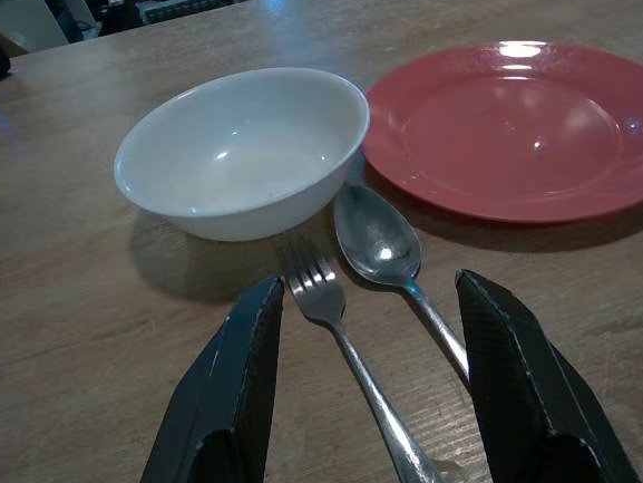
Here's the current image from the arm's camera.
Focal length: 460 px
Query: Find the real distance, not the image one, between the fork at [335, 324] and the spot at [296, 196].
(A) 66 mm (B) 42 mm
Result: (A) 66 mm
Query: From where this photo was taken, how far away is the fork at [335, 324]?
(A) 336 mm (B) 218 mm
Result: (B) 218 mm
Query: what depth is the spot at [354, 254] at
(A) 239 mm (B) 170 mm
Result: (A) 239 mm
